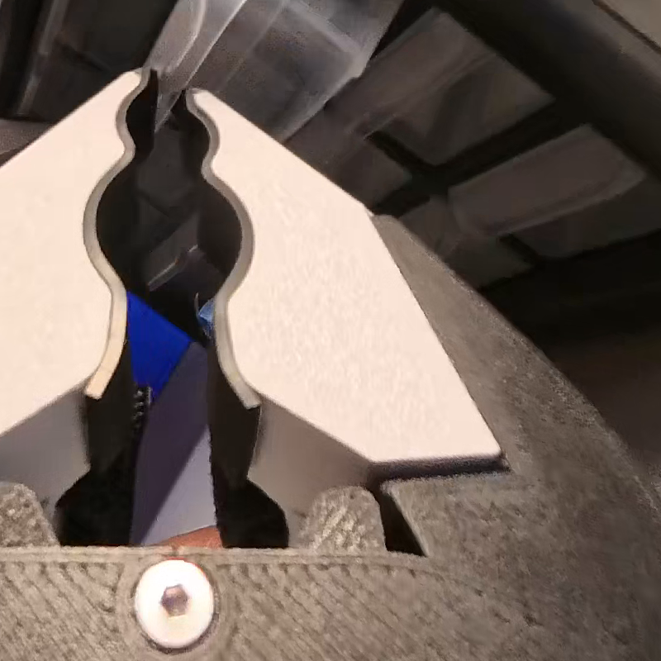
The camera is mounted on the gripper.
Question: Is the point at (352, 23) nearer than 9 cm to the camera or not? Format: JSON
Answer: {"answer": false}

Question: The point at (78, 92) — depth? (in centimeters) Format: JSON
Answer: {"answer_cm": 23}

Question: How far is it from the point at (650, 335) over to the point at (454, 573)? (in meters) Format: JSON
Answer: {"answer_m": 0.17}

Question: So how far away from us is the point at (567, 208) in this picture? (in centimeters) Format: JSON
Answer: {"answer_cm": 18}

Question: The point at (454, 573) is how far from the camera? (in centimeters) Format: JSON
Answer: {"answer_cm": 6}

